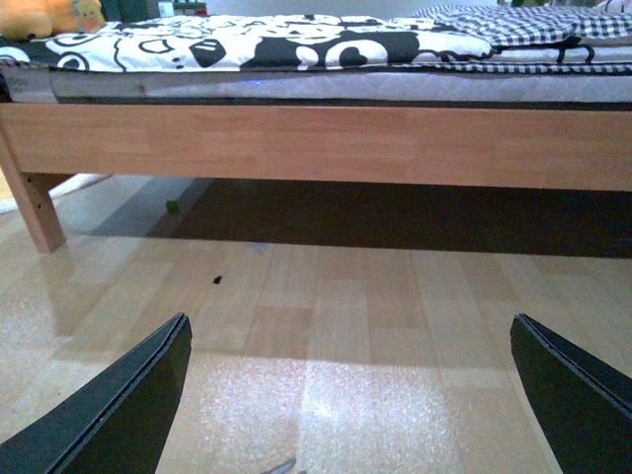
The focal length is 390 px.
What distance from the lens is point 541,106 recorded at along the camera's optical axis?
83.3 centimetres

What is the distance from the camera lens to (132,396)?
2.91 inches

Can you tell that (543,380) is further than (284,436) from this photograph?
No

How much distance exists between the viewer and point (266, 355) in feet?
2.58

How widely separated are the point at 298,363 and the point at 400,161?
1.589 ft

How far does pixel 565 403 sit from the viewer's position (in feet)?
0.27

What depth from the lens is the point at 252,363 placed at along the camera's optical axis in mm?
767

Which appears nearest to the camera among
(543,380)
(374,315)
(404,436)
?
(543,380)

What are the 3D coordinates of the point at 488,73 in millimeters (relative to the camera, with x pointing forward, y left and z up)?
(809, -357, 349)

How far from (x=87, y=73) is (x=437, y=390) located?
3.228 feet

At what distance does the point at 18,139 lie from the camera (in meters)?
0.93

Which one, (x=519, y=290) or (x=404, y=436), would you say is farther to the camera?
(x=519, y=290)

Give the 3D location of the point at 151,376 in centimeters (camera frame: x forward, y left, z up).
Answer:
(8.0, 3.4, -2.8)

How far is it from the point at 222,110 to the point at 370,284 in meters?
0.54

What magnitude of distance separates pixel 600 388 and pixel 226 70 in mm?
896

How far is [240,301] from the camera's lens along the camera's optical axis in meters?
0.93

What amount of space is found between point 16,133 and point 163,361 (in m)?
1.11

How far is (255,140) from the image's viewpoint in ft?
2.93

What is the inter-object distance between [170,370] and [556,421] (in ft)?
0.28

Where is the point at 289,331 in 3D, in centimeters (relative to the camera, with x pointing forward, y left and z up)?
(84.6, 5.7, -19.3)

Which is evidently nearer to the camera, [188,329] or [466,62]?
[188,329]

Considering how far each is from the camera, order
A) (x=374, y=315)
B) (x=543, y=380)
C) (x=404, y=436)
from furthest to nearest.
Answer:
(x=374, y=315) → (x=404, y=436) → (x=543, y=380)

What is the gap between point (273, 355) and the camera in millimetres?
789
